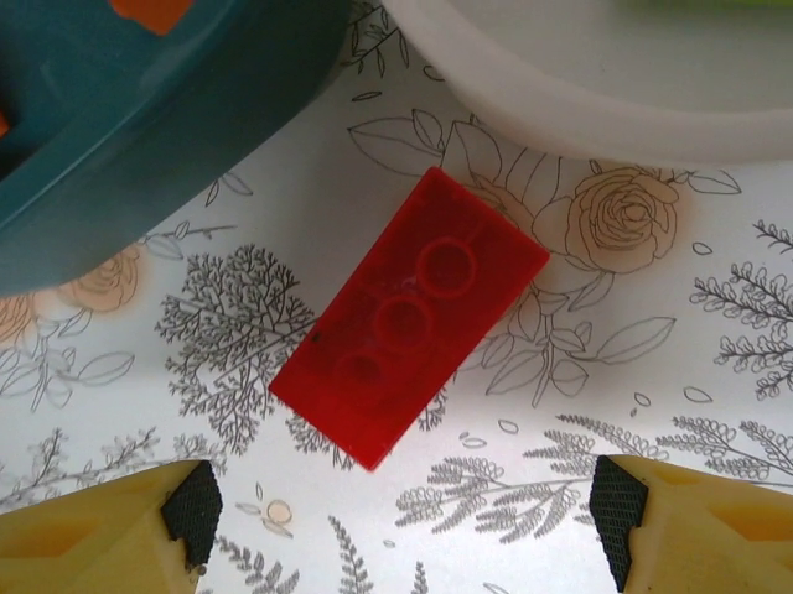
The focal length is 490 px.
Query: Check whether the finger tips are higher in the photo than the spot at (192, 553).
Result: yes
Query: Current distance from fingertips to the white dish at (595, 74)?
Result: ~9.9 cm
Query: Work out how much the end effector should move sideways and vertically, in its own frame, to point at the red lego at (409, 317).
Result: 0.1 cm right; 2.2 cm up
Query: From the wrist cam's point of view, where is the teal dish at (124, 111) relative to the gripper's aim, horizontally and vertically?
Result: 3.9 cm left; 6.7 cm up
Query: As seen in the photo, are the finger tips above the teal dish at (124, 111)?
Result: no
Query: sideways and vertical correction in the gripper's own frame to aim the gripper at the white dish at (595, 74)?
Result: 4.4 cm right; 7.1 cm up
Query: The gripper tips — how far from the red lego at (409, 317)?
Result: ~3.4 cm
